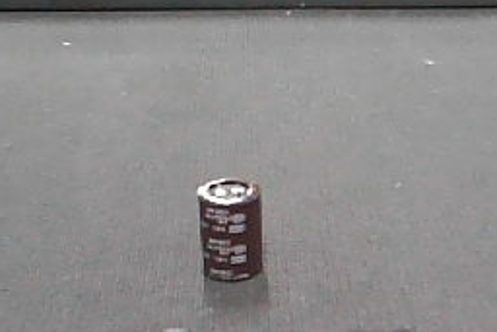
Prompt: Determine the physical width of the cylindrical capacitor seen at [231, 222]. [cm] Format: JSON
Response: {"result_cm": 2.8}

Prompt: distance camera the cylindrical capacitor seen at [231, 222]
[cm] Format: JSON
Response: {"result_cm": 44.3}

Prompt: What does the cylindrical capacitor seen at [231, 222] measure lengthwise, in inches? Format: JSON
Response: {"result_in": 1.9}

